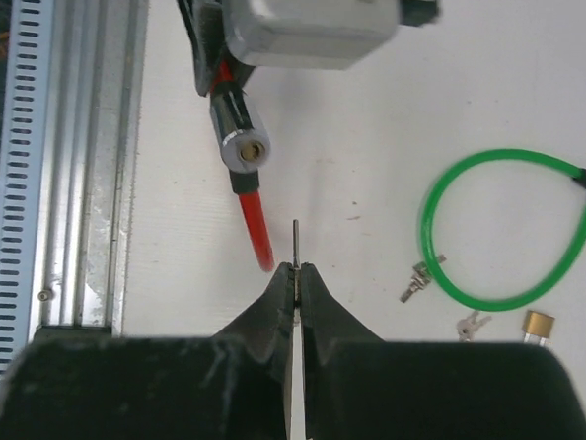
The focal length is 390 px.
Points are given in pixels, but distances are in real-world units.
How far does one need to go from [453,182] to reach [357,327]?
393 millimetres

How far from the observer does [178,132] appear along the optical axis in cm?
40.1

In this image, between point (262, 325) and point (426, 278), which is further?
point (426, 278)

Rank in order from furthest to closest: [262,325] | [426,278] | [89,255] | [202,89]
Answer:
1. [426,278]
2. [89,255]
3. [202,89]
4. [262,325]

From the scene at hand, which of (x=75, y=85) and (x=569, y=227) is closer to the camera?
(x=75, y=85)

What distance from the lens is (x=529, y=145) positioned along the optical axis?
1.463 feet

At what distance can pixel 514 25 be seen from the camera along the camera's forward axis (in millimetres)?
449

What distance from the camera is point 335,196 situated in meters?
0.418

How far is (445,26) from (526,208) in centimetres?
23.2

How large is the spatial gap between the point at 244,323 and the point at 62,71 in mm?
415

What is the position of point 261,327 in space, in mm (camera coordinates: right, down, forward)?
(-7, 24, 85)

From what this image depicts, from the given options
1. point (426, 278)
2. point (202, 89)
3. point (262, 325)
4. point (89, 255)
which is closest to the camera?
point (262, 325)

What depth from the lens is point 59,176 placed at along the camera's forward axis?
390 mm

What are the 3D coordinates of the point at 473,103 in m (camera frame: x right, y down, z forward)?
(0.209, -0.136, 0.439)

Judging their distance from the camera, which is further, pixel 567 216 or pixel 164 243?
pixel 567 216

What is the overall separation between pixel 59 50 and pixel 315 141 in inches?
10.80

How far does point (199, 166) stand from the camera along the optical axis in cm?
40.3

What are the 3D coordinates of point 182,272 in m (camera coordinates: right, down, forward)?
(-0.114, 0.054, 0.397)

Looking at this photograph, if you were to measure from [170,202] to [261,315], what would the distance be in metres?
0.331

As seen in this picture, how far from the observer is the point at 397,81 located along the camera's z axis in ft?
1.410

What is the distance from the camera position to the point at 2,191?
0.382m

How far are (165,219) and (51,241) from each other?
0.372 feet

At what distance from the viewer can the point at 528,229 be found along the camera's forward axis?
44.3cm
